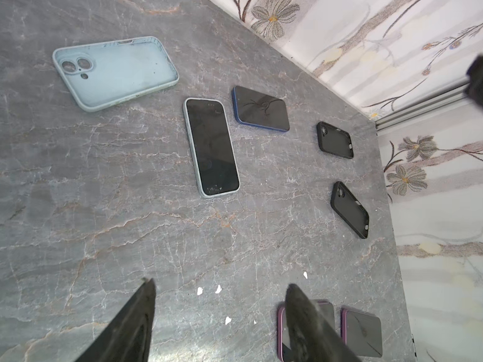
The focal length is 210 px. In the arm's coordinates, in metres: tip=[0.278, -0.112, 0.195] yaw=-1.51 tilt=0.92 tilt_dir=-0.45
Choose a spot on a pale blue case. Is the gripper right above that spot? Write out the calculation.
Pale blue case: pixel (131, 69)
Spot straight below the gripper: (132, 263)
Error right in the picture: about -0.028 m
Error up in the picture: about 0.243 m
Picture right, in the arm's axes = (cos(yaw), sin(yaw)) = (cos(-1.51), sin(-1.51)) = (0.061, -0.998)
Picture up, in the arm's axes = (-sin(yaw), cos(yaw)) = (0.998, 0.061)
Move = error right * picture right + error up * picture up = -0.028 * (0.061, -0.998) + 0.243 * (0.998, 0.061) = (0.241, 0.043) m
Target = tip + move = (0.278, -0.112) + (0.241, 0.043) = (0.519, -0.069) m
Length of the move = sqrt(0.241^2 + 0.043^2) = 0.245 m
Lined up (within 0.02 m)? 0.245 >= 0.02, so no
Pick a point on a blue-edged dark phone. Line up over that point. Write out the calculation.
Blue-edged dark phone: pixel (260, 110)
Spot straight below the gripper: (132, 263)
Error right in the picture: about 0.210 m
Error up in the picture: about 0.256 m
Picture right, in the arm's axes = (cos(yaw), sin(yaw)) = (cos(-1.51), sin(-1.51)) = (0.061, -0.998)
Picture up, in the arm's axes = (-sin(yaw), cos(yaw)) = (0.998, 0.061)
Move = error right * picture right + error up * picture up = 0.210 * (0.061, -0.998) + 0.256 * (0.998, 0.061) = (0.268, -0.194) m
Target = tip + move = (0.278, -0.112) + (0.268, -0.194) = (0.546, -0.306) m
Length of the move = sqrt(0.268^2 + (-0.194)^2) = 0.331 m
Lined up before the move (within 0.02 m)? 0.331 >= 0.02, so no
